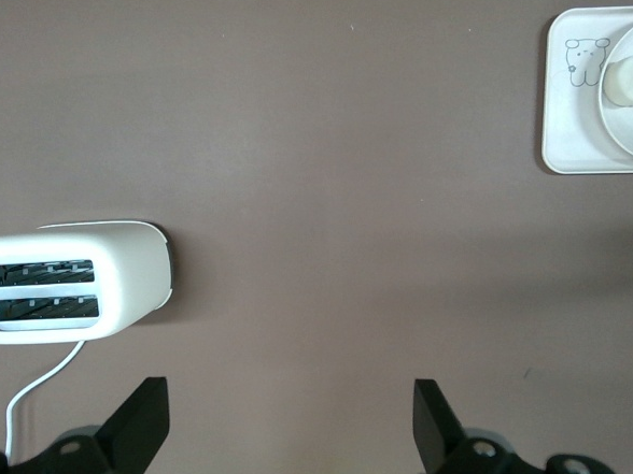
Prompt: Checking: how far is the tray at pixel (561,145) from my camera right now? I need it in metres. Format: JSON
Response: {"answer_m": 0.59}

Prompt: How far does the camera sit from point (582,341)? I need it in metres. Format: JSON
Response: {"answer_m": 0.63}

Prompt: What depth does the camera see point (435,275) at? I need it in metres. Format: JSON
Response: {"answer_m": 0.62}

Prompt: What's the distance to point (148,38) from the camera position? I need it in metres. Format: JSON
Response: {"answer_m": 0.59}

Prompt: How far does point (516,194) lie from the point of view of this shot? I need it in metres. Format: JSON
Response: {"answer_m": 0.60}

